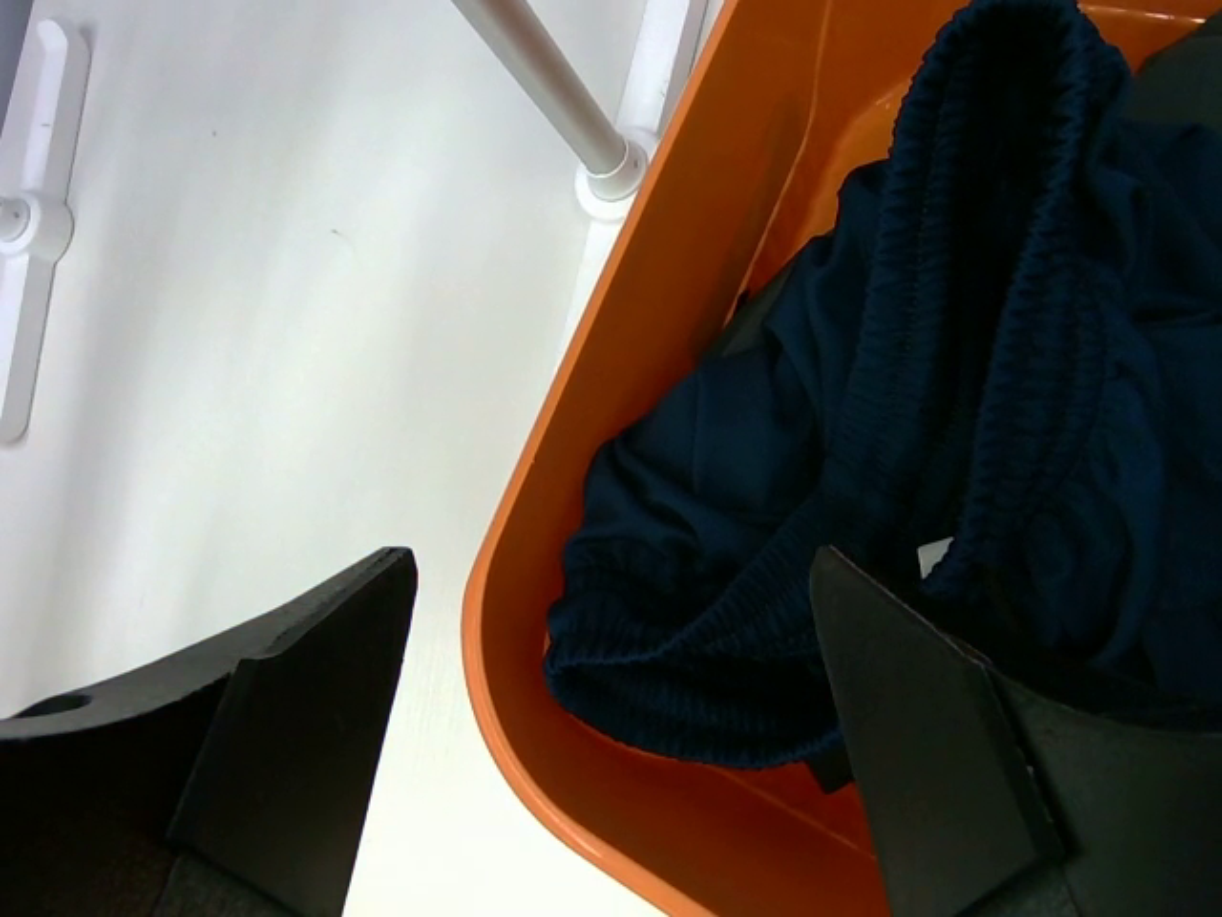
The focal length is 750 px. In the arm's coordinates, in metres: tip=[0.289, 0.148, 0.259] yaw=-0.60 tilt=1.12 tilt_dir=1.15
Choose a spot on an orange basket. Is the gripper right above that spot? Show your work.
Orange basket: at (799, 81)
Going straight down, the gripper lands at: (723, 588)
Gap right in the image ≈ 0.031 m
Gap up in the image ≈ 0.215 m
Image right, in the arm's axes = (cos(yaw), sin(yaw)) = (cos(-0.60), sin(-0.60)) = (0.825, -0.565)
Image up, in the arm's axes = (-sin(yaw), cos(yaw)) = (0.565, 0.825)
Move = gap right × image right + gap up × image up = 0.031 × (0.825, -0.565) + 0.215 × (0.565, 0.825) = (0.147, 0.160) m
Target = tip + move = (0.289, 0.148) + (0.147, 0.160) = (0.436, 0.308) m
Length of the move = √(0.147² + 0.160²) = 0.217 m
Lined up (within 0.02 m)? 0.217 ≥ 0.02, so no
